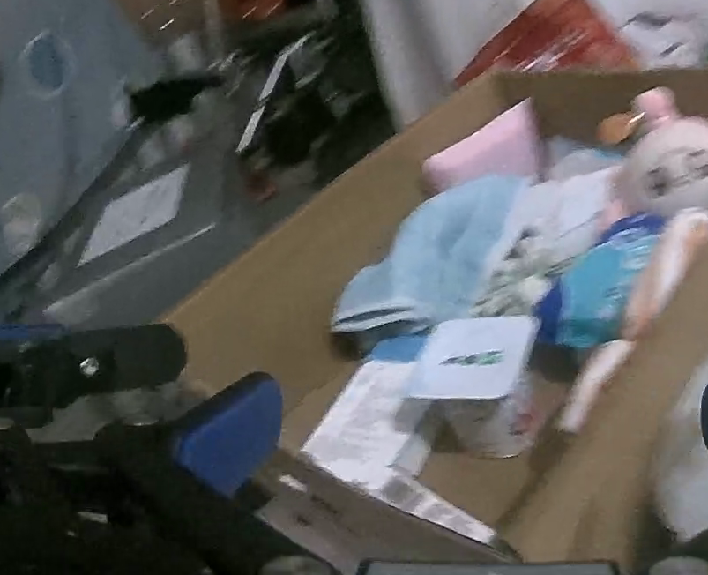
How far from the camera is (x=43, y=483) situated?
0.078m

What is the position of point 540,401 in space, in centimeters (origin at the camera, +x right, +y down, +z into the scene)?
(11.0, 7.0, 38.1)

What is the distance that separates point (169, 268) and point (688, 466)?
39.94 inches

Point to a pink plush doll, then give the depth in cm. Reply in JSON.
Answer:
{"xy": [687, 169], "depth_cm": 40.5}

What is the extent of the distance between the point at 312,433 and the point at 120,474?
35.9cm

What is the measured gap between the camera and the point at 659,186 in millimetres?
416

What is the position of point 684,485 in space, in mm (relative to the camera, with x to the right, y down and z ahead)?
(116, 74, 210)

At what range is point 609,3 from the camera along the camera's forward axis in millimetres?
1641

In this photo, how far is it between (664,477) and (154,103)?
2.471m

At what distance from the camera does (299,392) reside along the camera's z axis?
1.499 feet

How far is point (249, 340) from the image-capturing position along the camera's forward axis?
0.431 meters

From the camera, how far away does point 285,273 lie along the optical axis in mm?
448

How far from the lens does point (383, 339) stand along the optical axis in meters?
0.456

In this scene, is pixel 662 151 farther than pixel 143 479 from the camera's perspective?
Yes

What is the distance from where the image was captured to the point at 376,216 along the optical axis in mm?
492

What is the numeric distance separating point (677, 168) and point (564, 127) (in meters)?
0.175

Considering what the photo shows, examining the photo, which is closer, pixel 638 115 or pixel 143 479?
pixel 143 479
